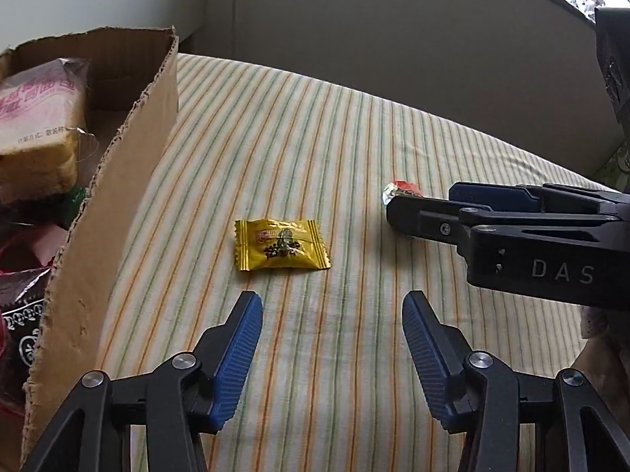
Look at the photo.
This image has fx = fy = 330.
the yellow candy packet at (x=266, y=243) real width (mm) ... 23
distance from camera to the cardboard box at (x=131, y=114) (mm) ... 108
est. distance the yellow candy packet at (x=266, y=243) to the cardboard box at (x=131, y=114) (mm) ... 85
the yellow candy packet at (x=266, y=243) depth (mm) ... 152
approx. length of the yellow candy packet at (x=266, y=243) (mm) ... 45
